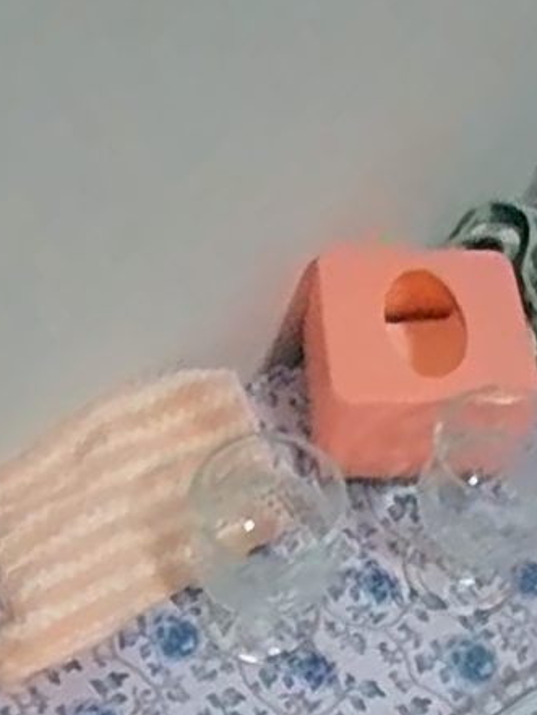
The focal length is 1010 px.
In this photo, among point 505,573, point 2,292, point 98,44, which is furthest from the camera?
point 505,573

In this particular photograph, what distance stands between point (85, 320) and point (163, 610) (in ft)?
0.51

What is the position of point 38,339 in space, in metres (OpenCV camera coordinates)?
(-0.117, -0.008, 0.520)

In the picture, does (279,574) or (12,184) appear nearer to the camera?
(12,184)

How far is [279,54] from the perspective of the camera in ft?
1.72

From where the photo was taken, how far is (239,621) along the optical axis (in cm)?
49.6

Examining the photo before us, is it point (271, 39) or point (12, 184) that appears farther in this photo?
point (271, 39)

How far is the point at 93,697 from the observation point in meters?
0.47

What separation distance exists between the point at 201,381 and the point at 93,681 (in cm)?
16.5

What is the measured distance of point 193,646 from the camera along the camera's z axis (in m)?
0.49

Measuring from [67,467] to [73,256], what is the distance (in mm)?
103

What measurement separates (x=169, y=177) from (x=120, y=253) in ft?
0.14

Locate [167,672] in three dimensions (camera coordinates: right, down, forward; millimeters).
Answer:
(-50, 154, 480)

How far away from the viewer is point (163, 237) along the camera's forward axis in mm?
532

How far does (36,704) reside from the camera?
46.6 centimetres

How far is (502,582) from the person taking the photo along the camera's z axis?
0.52m

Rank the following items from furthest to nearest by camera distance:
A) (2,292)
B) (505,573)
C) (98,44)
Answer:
(505,573)
(2,292)
(98,44)

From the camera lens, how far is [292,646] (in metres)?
0.49

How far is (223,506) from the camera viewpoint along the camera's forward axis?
46.8 centimetres

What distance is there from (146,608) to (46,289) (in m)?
0.16

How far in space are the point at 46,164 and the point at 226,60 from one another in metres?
0.11

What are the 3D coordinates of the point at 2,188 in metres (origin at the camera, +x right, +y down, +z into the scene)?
(-0.110, -0.068, 0.434)
